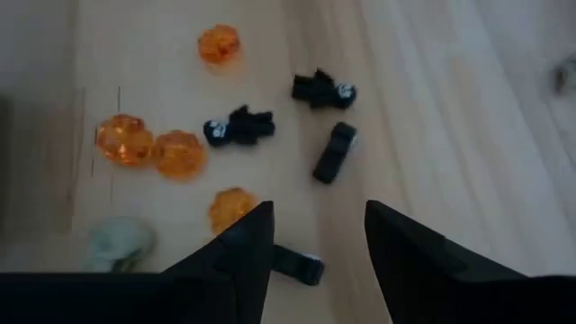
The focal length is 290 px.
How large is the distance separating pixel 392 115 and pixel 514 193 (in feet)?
0.269

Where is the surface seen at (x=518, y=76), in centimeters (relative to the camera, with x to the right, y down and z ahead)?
(15.0, -5.7, 19.2)

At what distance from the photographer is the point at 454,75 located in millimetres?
185

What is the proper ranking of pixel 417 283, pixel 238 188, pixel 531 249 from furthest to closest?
1. pixel 531 249
2. pixel 238 188
3. pixel 417 283

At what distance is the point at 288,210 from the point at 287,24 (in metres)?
0.112

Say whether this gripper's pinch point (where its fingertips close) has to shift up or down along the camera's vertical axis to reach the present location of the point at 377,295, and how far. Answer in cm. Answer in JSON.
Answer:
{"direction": "down", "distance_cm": 4.4}

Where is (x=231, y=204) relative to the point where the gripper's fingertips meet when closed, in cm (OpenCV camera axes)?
(-3.7, -0.1, 2.0)

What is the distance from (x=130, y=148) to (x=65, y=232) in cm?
4.6

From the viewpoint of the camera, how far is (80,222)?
0.130 metres

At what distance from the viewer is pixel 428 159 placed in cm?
16.4

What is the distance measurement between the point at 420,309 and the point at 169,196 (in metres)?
0.114

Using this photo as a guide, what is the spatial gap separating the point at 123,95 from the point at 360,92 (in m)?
0.128

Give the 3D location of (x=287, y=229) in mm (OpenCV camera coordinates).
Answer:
(-2, 32, 142)

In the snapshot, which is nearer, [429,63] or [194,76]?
[194,76]

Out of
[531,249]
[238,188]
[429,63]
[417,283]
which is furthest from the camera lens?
[429,63]

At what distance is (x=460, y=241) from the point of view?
153mm

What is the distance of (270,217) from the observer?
3.64 inches

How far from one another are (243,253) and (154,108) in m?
0.113

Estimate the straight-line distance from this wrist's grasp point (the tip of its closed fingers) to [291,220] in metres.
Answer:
0.037

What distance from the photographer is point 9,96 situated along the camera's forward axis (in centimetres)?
14.2

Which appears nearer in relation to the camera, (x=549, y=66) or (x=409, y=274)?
(x=409, y=274)

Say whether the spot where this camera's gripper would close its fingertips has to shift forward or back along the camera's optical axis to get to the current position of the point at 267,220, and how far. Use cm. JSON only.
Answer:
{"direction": "back", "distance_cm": 1.9}

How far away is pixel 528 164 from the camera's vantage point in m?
0.173

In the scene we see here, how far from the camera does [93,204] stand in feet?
0.436

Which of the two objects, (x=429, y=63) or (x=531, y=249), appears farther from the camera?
(x=429, y=63)

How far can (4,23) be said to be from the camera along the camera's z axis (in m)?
0.152

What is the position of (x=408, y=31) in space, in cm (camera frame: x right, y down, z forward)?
(7.6, -8.6, 19.0)
